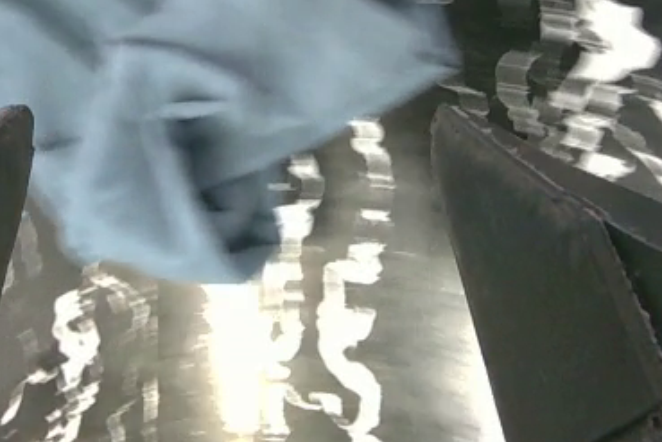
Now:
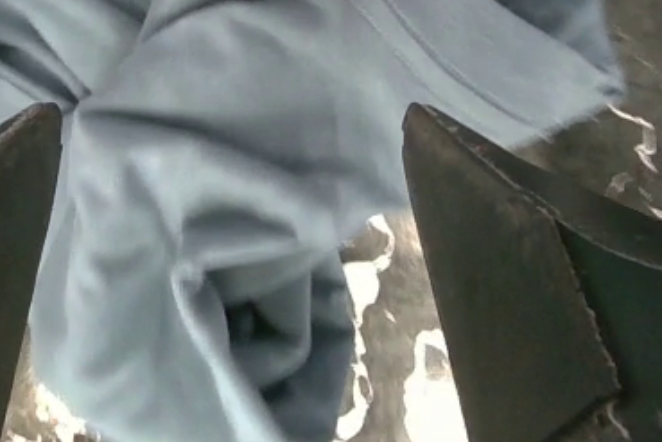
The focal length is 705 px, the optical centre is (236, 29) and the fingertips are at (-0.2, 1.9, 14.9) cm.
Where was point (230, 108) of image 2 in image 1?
[202, 36]
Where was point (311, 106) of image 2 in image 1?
[252, 40]
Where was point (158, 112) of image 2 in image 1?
[159, 37]
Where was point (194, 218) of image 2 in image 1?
[171, 93]
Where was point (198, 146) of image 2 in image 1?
[179, 52]
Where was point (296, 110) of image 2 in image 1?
[243, 41]
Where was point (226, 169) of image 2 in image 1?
[194, 65]
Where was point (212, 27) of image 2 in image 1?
out of view
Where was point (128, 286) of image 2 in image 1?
[125, 133]
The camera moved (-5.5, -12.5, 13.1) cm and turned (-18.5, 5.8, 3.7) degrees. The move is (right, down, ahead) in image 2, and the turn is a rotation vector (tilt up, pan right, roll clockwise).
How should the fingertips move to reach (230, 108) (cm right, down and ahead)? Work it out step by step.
In image 1: (202, 36)
Lens distortion: small
Corrected for the turn = (202, 36) rotated by (18.5, -5.8, -3.7) degrees = (119, -196)
Disparity in y = -196 − 108 = -304 px
Pixels from centre = -196 − 29 = -225 px
Depth = (focal length × move down − pixels from centre × move ahead) / disparity = (705 × (-12.5) − (-225) × 13.1) / (-304) = (-8812.5 − (-2947.5)) / (-304) = -5865 / (-304) = 19.3 cm
Right of the camera = (x − centre x) × depth / focal length = (230 − 236) × 19.3 / 705 = -0.2 cm
Down from the camera = (y − centre y) × depth / focal length = (108 − 29) × 19.3 / 705 = 2.2 cm
From the fingertips = (right, down, depth) − fingertips = (-0.2, 2.2, 19.3) − (-0.2, 1.9, 14.9) = (0.0, 0.3, 4.4) cm
Between the fingers? no
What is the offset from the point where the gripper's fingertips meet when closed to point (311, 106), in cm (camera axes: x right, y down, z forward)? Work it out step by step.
In image 1: (252, 40)
Lens distortion: small
Corrected for the turn = (252, 40) rotated by (18.5, -5.8, -3.7) degrees = (172, -194)
Disparity in y = -194 − 106 = -300 px
Pixels from centre = -194 − 29 = -223 px
Depth = (focal length × move down − pixels from centre × move ahead) / disparity = (705 × (-12.5) − (-223) × 13.1) / (-300) = (-8812.5 − (-2921.3)) / (-300) = -5891.2 / (-300) = 19.6 cm
Right of the camera = (x − centre x) × depth / focal length = (311 − 236) × 19.6 / 705 = 2.1 cm
Down from the camera = (y − centre y) × depth / focal length = (106 − 29) × 19.6 / 705 = 2.1 cm
From the fingertips = (right, down, depth) − fingertips = (2.1, 2.1, 19.6) − (-0.2, 1.9, 14.9) = (2.3, 0.2, 4.7) cm
Between the fingers? no
